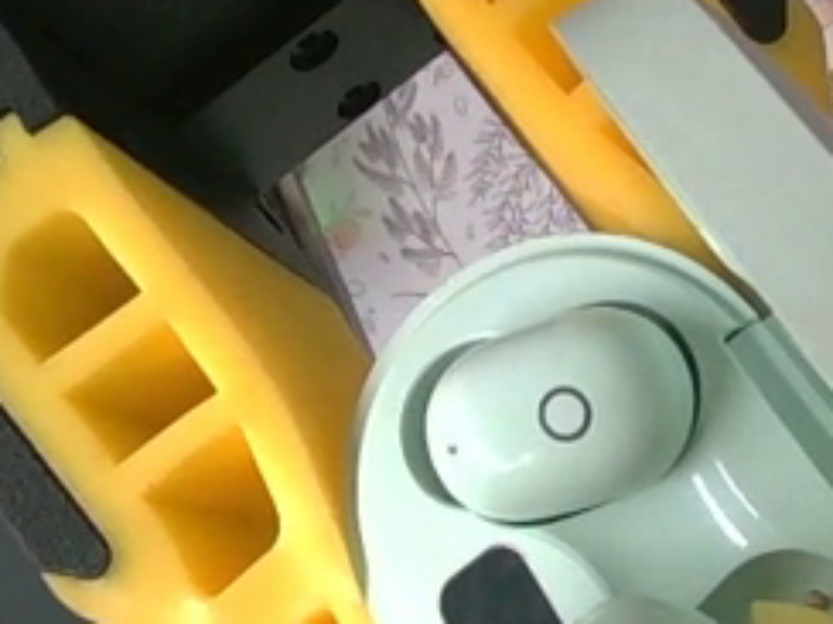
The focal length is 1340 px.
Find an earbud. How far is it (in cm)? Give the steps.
Pixel: (568, 414)
Edges: (431, 463), (691, 369)
Span in pixels = sqrt((691 - 431)**2 + (463 - 369)**2) = 276 px
Physical span ~ 2.2 cm
Distance from the camera = focal length * physical span / span in pixels = 1340 * 2.2 / 276 = 10.7 cm
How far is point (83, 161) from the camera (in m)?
0.114
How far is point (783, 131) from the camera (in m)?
0.073
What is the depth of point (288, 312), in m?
0.127
